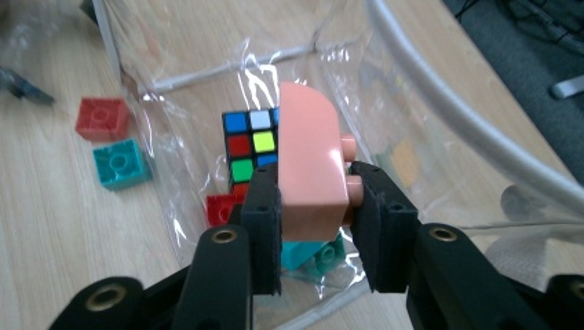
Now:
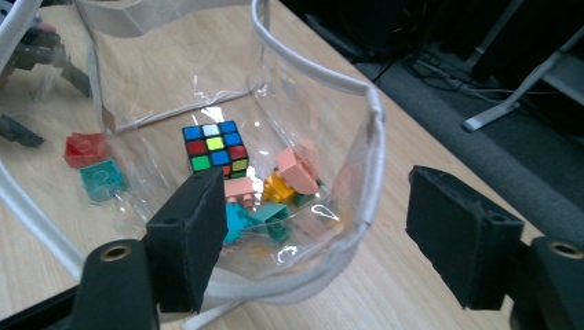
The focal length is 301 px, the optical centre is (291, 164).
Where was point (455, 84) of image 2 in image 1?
[556, 33]
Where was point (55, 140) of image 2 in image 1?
[70, 98]
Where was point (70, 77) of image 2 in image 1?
[89, 9]
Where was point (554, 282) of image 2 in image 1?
on the gripper
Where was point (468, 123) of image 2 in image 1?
[559, 87]
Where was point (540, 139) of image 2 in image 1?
out of view
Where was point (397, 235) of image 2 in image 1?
hidden
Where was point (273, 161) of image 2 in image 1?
hidden
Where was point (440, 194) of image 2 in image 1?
on the gripper
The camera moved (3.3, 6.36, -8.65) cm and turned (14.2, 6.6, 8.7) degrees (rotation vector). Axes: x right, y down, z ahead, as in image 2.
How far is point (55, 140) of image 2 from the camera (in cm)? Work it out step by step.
Same point in image 1: (70, 98)
Lens distortion: small
Corrected for the turn = (70, 98) rotated by (-14.2, -6.6, -8.7) degrees = (12, 210)
Disparity in y = 210 - 140 = 70 px
Pixels from centre = 210 - 164 = 46 px
Depth = (focal length * move down - pixels from centre * move ahead) / disparity = (301 * 6.36 - 46 * (-8.65)) / 70 = (1914.36 - (-397.9)) / 70 = 2312.26 / 70 = 33.0 cm
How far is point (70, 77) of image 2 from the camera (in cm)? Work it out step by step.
Same point in image 1: (89, 9)
Lens distortion: small
Corrected for the turn = (89, 9) rotated by (-14.2, -6.6, -8.7) degrees = (38, 119)
Disparity in y = 119 - 77 = 42 px
Pixels from centre = 119 - 164 = -45 px
Depth = (focal length * move down - pixels from centre * move ahead) / disparity = (301 * 6.36 - (-45) * (-8.65)) / 42 = (1914.36 - 389.25) / 42 = 1525.11 / 42 = 36.3 cm
